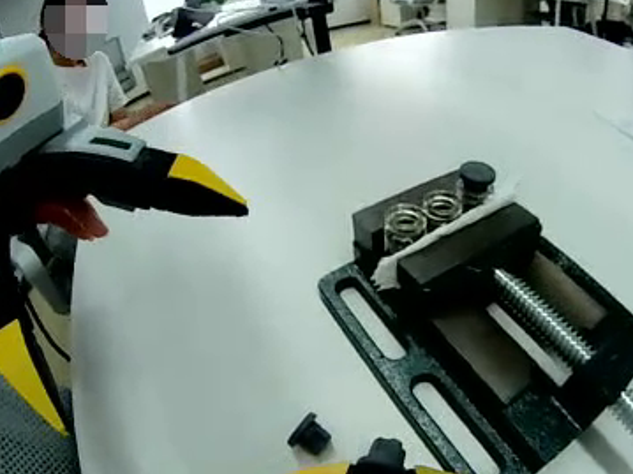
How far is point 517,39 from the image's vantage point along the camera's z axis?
2.091 feet

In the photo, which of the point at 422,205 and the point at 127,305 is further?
the point at 127,305

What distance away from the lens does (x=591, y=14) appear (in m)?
2.619

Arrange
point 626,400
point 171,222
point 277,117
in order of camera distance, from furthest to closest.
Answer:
point 277,117
point 171,222
point 626,400

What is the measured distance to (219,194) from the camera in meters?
0.196

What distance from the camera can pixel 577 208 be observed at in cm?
23.0

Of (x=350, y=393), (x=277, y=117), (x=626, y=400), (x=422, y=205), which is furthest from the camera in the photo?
(x=277, y=117)

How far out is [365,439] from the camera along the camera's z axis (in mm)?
149

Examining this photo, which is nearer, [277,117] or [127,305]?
[127,305]

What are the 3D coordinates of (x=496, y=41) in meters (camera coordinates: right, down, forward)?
(0.340, -0.414, 0.622)

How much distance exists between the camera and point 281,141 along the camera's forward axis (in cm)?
38.0

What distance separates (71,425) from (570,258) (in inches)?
13.96

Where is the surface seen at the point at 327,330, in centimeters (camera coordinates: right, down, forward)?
(0.5, 5.1, 19.8)

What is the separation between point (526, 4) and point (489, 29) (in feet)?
12.051

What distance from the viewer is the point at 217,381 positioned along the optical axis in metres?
0.188

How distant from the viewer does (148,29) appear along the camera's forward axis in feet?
10.413

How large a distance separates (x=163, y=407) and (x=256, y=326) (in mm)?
73

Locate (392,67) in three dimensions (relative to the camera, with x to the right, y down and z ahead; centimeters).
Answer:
(10.5, -26.0, 51.9)

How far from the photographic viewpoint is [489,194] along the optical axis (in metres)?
0.176

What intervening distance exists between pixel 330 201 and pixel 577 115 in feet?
1.046

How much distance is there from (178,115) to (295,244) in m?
0.409

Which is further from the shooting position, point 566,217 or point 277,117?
point 277,117

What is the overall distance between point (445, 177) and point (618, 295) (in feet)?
0.431
